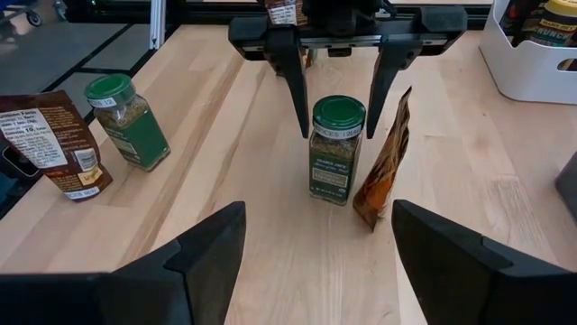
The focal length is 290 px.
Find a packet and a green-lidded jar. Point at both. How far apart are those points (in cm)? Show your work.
Packet: at (45, 130), depth: about 28.3 cm
Green-lidded jar: at (123, 112), depth: about 29.5 cm
Gap in the image plane: about 7.2 cm
Depth gap = 29.5 - 28.3 = 1.2 cm
Straight-line distance = sqrt(gap in the image plane^2 + depth gap^2) = sqrt(7.2^2 + 1.2^2) = 7.3 cm
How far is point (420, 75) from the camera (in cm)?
45.9
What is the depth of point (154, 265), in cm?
6.1
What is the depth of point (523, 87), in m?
0.390
